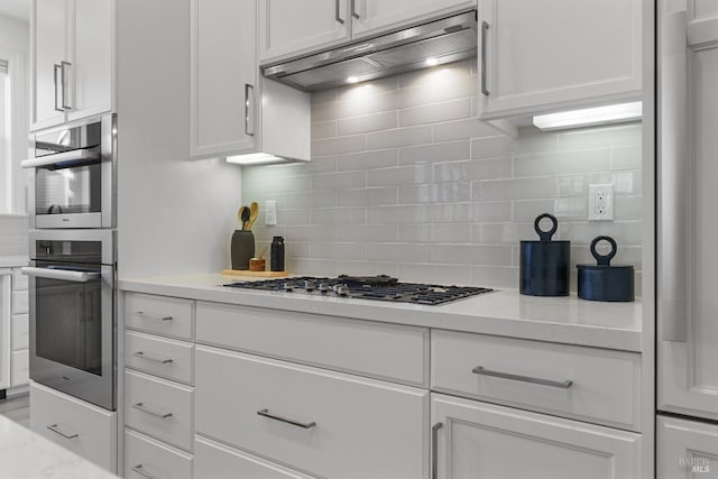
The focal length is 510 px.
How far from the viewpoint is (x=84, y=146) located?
229 centimetres

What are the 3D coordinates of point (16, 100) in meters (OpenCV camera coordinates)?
(-2.77, -1.13, 4.09)

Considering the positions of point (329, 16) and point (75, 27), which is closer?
point (329, 16)

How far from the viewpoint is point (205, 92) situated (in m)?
2.29

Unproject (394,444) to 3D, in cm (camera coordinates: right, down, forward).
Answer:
(9, 55, 135)

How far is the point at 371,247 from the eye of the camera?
2.22 meters

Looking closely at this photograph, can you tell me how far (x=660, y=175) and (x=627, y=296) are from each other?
0.61 meters

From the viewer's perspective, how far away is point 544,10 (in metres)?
1.45

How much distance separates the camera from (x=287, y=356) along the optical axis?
160 centimetres

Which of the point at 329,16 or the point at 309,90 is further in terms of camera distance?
the point at 309,90

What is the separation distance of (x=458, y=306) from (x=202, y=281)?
1.23m

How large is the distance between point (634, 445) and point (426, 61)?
149 centimetres

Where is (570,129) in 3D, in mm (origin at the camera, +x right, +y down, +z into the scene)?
(726, -378, 1735)

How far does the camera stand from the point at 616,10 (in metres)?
1.33

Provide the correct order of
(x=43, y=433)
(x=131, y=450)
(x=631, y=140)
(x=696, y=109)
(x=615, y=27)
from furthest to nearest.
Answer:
(x=43, y=433)
(x=131, y=450)
(x=631, y=140)
(x=615, y=27)
(x=696, y=109)

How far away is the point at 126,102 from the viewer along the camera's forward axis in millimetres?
2184

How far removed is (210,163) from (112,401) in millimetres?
1177

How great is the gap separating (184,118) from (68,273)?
87 centimetres

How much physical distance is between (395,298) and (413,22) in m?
0.92

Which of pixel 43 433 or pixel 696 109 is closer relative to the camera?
pixel 696 109

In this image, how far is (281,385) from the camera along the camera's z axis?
1.61 metres

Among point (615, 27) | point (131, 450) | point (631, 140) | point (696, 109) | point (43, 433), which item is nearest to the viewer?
point (696, 109)

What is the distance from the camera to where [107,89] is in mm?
2182
